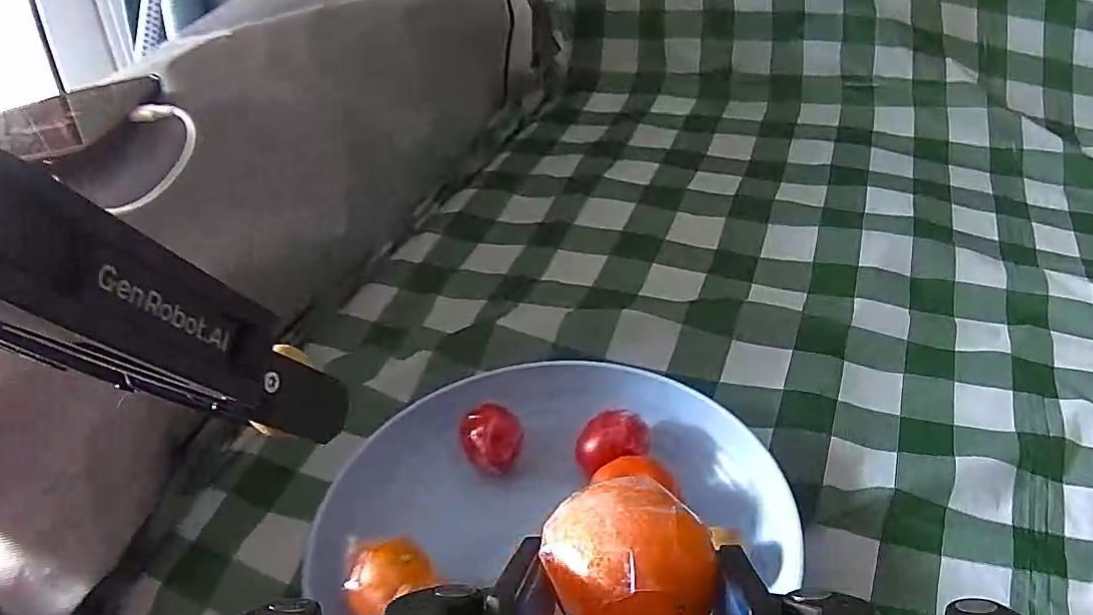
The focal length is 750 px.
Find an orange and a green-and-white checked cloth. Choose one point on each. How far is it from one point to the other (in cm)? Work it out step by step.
Orange: pixel (630, 564), depth ≈ 11.8 cm
Green-and-white checked cloth: pixel (996, 116), depth ≈ 50.1 cm
Difference in the image plane ≈ 36.2 cm
Depth difference = 50.1 − 11.8 = 38.3 cm
Distance = √(difference in the image plane² + depth difference²) = √(36.2² + 38.3²) = 52.7 cm
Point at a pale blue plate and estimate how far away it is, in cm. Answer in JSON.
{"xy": [412, 483], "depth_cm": 31.7}
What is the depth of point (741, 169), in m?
0.518
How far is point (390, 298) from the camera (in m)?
0.431
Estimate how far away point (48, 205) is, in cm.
8.6
